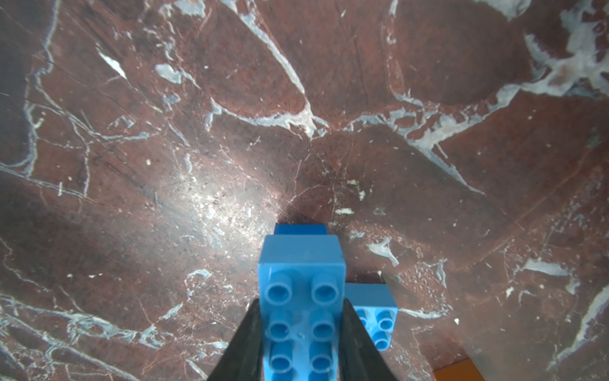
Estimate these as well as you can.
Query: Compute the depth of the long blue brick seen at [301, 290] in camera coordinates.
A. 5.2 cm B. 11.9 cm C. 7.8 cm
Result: C
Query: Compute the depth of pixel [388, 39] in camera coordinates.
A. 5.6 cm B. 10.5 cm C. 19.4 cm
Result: B
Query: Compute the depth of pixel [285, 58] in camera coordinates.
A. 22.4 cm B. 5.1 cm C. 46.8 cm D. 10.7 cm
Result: D
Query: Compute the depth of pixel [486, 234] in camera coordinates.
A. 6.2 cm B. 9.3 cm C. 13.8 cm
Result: C
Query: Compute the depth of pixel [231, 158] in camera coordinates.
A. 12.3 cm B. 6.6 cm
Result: A
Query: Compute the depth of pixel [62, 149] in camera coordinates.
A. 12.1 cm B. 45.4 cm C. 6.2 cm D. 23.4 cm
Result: A
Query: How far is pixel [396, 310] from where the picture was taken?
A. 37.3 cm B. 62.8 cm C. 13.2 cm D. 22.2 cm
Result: C
